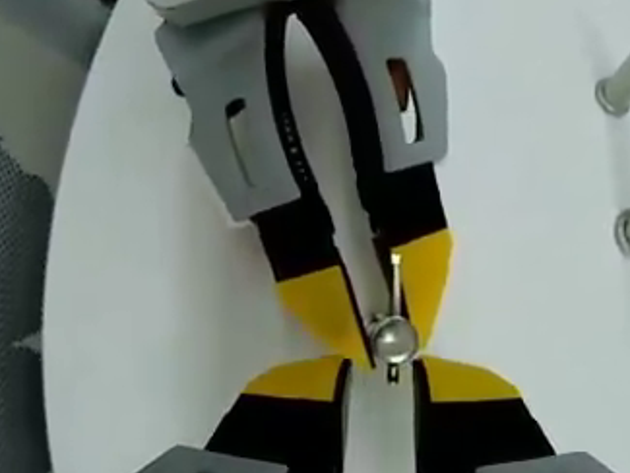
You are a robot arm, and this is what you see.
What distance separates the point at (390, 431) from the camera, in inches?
6 inches.
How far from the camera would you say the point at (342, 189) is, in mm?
188 millimetres.
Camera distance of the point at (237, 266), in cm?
18 centimetres.
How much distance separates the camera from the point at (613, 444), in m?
0.15 metres.
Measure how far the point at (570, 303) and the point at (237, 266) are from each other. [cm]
16 centimetres.
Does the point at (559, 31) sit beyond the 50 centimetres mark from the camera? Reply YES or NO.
NO.
